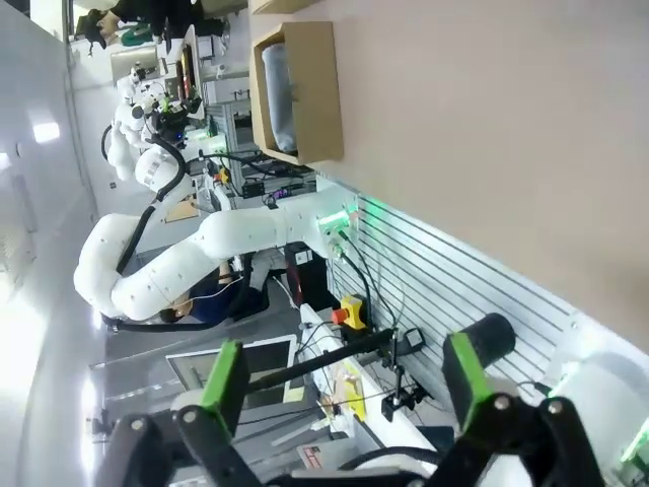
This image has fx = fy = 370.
Let me check the distance from the spot at [542, 340] to the spot at [95, 185]. [inches] Roughly is fine. Return JSON.
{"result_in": 237}
Let me check the distance from the spot at [560, 137] to the spot at [522, 225]. [inches] Roughly is fine. Return JSON.
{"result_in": 4}
Let me check the distance from the spot at [67, 408] to the spot at [14, 247]. [inches] Roughly is fine. Return JSON.
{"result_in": 55}
which of the spot at [67, 408] and the spot at [560, 137] does the camera see from farther away
Return JSON.
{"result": "spot at [67, 408]"}
Order the spot at [95, 185] and the spot at [542, 340] by distance to the camera: which is closest? Return JSON.
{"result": "spot at [542, 340]"}
Estimate the depth separation of the spot at [386, 440] relative to the spot at [522, 225]. [inches] Roughly is fine. Return JSON.
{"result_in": 21}
